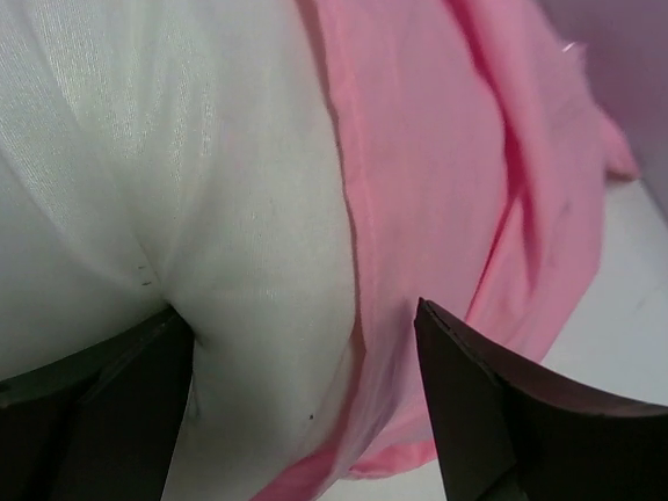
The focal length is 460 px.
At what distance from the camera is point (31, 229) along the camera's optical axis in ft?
0.314

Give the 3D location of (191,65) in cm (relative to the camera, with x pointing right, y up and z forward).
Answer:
(-3.3, 4.3, 10.4)

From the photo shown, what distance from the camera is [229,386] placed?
0.401ft

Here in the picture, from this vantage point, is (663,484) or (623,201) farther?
(623,201)

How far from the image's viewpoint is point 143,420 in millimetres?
101

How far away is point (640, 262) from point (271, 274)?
0.414 m

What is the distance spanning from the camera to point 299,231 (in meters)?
0.120

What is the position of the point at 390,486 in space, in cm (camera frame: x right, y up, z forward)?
(4.3, -17.8, 33.8)

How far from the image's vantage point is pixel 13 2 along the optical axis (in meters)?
0.091

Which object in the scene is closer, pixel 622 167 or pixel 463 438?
pixel 463 438

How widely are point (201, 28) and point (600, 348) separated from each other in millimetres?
406

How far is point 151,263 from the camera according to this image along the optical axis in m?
0.112

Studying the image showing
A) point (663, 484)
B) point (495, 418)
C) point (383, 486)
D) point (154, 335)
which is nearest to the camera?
point (663, 484)

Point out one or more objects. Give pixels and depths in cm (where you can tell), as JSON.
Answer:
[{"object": "pillowcase", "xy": [443, 149]}, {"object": "pillow", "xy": [130, 149], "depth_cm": 10.0}]

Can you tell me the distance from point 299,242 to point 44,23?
0.240 feet

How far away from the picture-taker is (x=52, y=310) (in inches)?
4.10

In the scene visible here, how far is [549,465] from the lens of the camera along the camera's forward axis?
6.2 cm

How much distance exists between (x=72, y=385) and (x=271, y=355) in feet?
0.172
